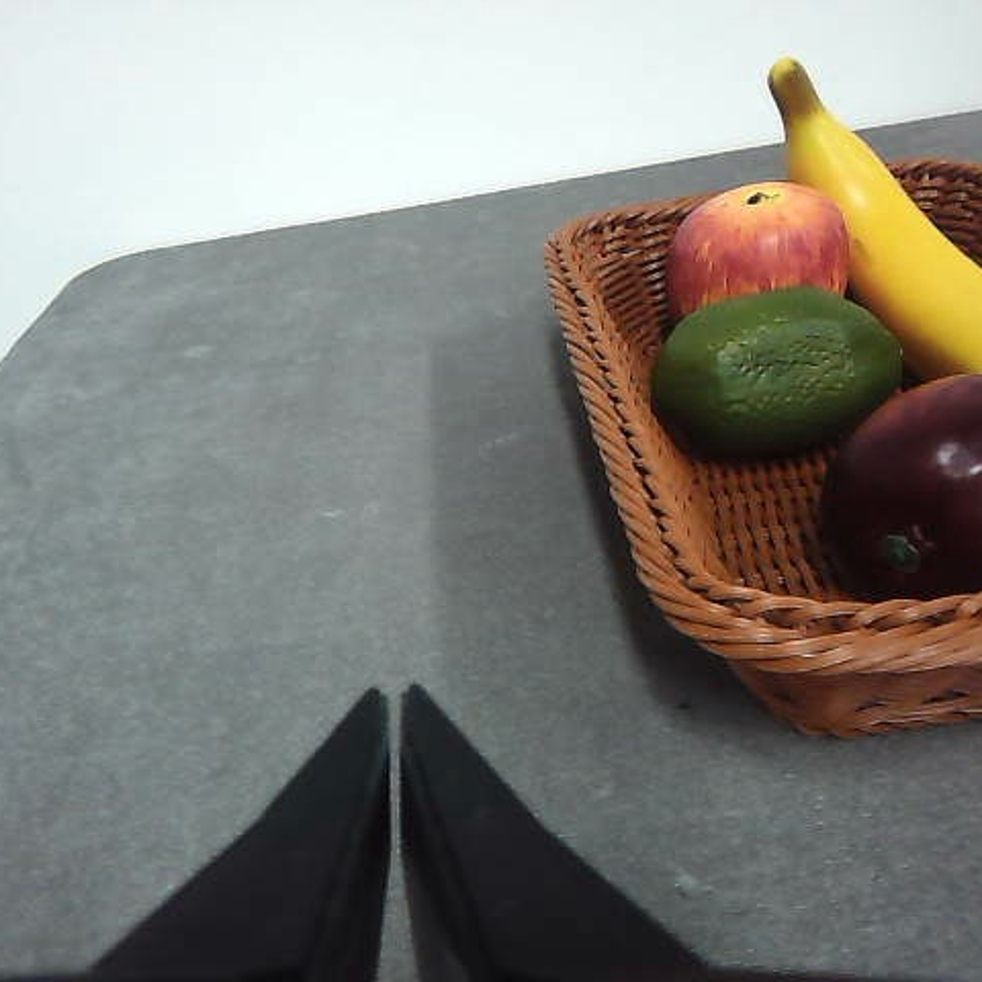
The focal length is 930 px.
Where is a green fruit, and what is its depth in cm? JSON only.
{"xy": [778, 369], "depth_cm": 30.7}
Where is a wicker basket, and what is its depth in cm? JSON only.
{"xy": [792, 625], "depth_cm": 20.0}
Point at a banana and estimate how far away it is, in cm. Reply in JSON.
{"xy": [960, 322], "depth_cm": 32.2}
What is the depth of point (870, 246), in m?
0.36
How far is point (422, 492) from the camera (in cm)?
37.8
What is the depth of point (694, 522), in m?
0.28
